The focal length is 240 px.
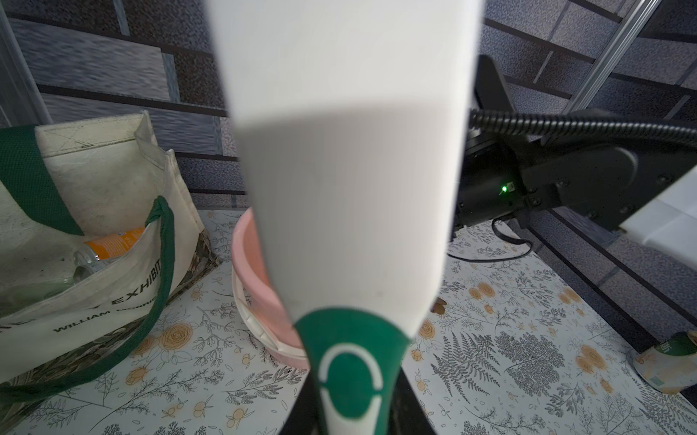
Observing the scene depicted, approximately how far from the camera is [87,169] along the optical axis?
30.8cm

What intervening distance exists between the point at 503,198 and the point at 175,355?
43.9cm

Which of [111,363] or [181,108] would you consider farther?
[181,108]

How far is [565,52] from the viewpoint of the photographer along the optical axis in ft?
2.039

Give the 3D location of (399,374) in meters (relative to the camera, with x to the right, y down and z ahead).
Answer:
(0.012, 0.039, 0.065)

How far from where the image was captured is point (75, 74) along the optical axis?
389 millimetres

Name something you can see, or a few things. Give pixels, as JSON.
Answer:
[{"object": "brush", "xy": [347, 151]}]

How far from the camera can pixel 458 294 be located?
21.50 inches

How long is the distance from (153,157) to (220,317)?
24.0cm

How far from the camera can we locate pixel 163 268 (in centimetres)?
26.7

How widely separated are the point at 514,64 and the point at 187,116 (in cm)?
75.1

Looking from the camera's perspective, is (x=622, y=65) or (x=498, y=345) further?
(x=622, y=65)

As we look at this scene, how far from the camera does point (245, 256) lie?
0.277 metres

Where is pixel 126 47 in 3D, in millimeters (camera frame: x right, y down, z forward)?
(-359, -251, 388)

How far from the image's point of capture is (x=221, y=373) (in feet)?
1.099

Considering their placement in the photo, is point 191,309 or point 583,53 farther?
point 583,53

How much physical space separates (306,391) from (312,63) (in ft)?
0.223

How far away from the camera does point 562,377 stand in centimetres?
45.0
